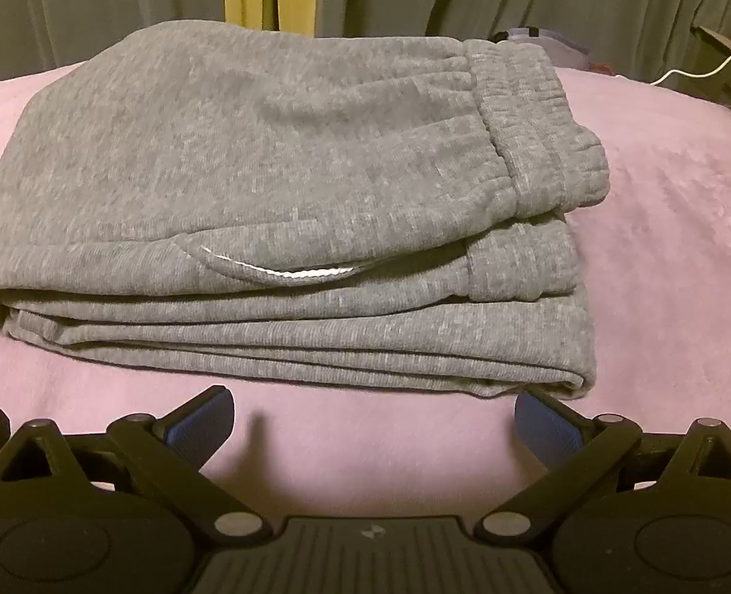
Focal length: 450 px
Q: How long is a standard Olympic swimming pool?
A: A standard Olympic swimming pool is 50 metres long.
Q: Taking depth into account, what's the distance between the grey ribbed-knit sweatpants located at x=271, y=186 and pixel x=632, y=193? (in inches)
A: approx. 10.1 inches
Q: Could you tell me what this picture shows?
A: A folded pair of grey sweatpants lies on a soft pink cover, with a dark two-fingered gripper in front of it and curtains behind.
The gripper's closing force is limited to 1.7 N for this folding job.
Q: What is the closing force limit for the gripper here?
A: The closing force limit is 1.7 N.
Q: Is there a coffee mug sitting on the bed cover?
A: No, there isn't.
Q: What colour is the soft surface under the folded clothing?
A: Pale pink
